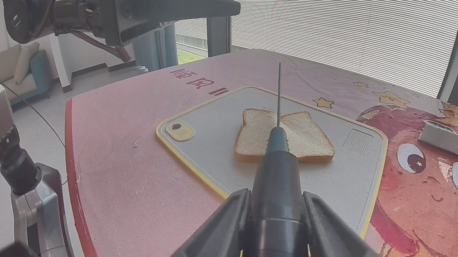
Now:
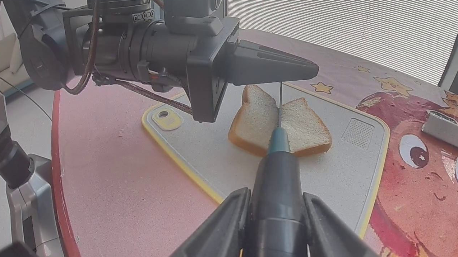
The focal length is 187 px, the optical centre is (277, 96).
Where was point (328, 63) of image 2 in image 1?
[329, 80]
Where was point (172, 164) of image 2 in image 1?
[187, 172]
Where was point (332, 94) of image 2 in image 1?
[332, 108]
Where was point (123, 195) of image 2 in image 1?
[141, 199]
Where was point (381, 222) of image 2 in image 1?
[381, 221]
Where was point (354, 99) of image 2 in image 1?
[353, 112]
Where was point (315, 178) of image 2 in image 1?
[318, 183]
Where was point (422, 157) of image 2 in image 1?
[419, 163]
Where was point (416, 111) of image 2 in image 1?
[413, 122]
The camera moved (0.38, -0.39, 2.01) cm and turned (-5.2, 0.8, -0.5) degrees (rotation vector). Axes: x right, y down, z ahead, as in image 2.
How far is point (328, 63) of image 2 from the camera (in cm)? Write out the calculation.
Same point in image 1: (329, 80)
Lens distortion: small
Without the rotation = (329, 80) rotated by (5.2, -0.8, 0.5) degrees = (327, 63)
Shift in x = 327 - 328 = -1 px, too small to triangulate
Depth ≈ 41.0 cm
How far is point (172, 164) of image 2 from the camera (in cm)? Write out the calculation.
Same point in image 1: (187, 172)
Lens distortion: too large to triangulate
Depth ≈ 15.6 cm
